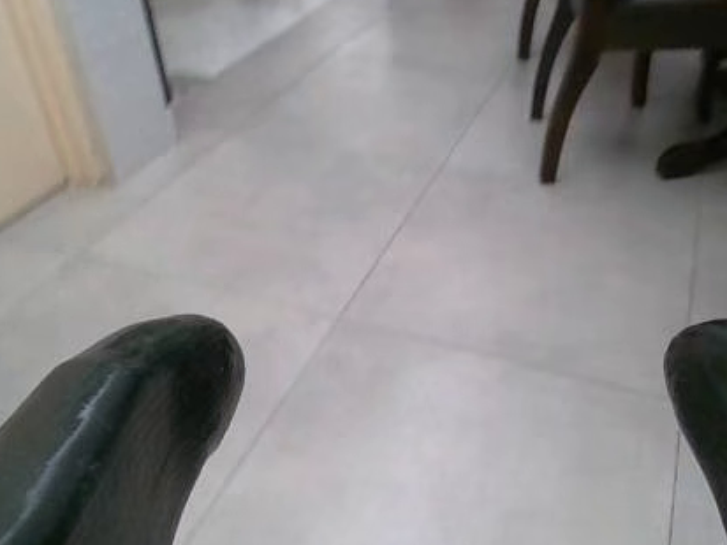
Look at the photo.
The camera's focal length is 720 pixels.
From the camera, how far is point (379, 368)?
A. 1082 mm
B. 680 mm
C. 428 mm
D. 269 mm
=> A
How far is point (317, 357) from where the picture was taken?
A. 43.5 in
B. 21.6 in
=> A
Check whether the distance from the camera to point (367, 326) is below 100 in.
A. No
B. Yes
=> B
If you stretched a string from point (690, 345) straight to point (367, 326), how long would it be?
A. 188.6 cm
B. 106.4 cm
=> B
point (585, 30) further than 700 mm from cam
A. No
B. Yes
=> B
